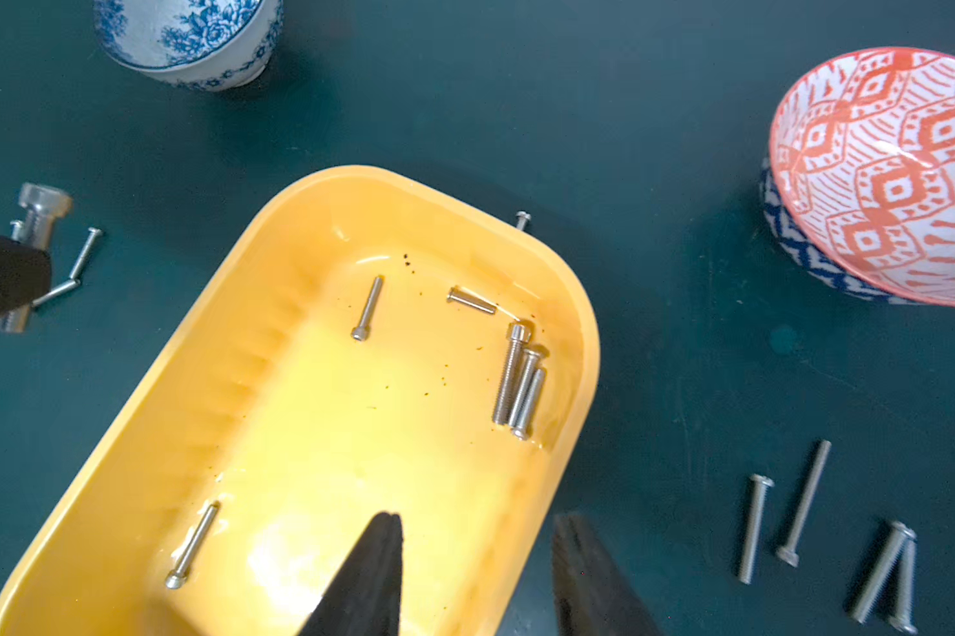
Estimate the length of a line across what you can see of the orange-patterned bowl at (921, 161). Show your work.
Physical span ≈ 11.4 cm
Edges: (922, 50), (922, 301)
Span in pixels = 301 - 50 = 251 px
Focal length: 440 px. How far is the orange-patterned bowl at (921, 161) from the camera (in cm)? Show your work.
Depth = focal length · physical span / span in pixels = 440 · 11.4 / 251 = 20.0 cm
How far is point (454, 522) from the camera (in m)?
0.21
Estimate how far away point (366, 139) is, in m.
0.29
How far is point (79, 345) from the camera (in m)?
0.26
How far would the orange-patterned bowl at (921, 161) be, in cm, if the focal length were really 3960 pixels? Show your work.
Depth = focal length · physical span / span in pixels = 3960 · 11.4 / 251 = 179.9 cm
